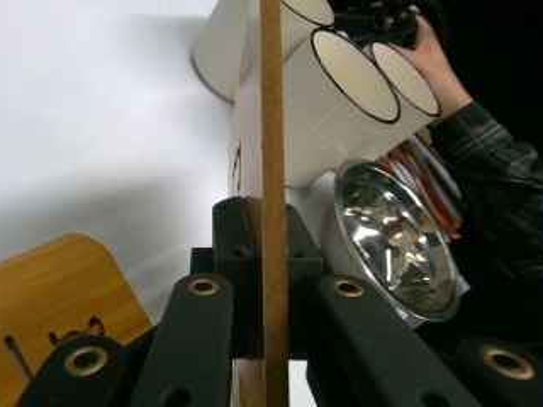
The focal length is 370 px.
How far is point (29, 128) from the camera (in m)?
0.215
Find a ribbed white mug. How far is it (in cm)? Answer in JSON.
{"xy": [341, 111], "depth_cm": 23.9}
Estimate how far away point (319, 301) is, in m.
0.071
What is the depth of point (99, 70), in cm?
26.6
